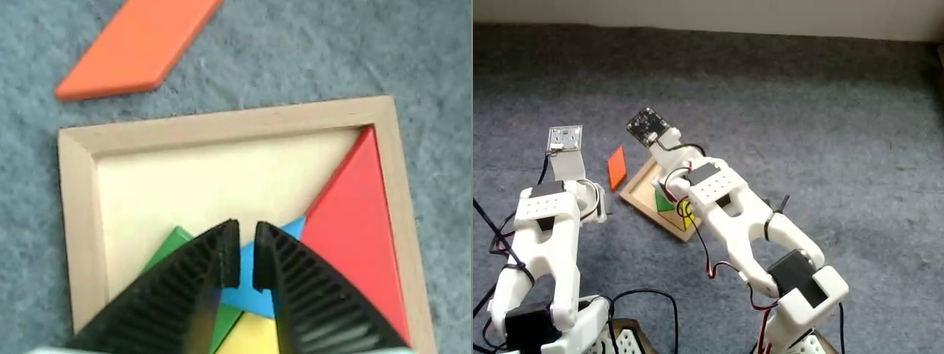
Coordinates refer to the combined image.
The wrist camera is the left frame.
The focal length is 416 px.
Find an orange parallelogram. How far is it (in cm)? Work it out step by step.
Position in the image: (145, 38)
Endpoints: (113, 16), (174, 64)
Size in pixels = √((174 - 113)² + (64 - 16)²) = 78 px
Real size ≈ 2.6 cm
Distance from the camera = focal length × real size / size in pixels = 416 × 2.6 / 78 = 13.9 cm
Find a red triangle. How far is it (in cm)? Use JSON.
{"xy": [358, 218], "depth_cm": 15.0}
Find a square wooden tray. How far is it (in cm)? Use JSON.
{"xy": [229, 121], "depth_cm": 14.9}
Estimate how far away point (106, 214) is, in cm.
14.6
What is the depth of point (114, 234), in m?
0.145
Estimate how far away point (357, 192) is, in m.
0.151
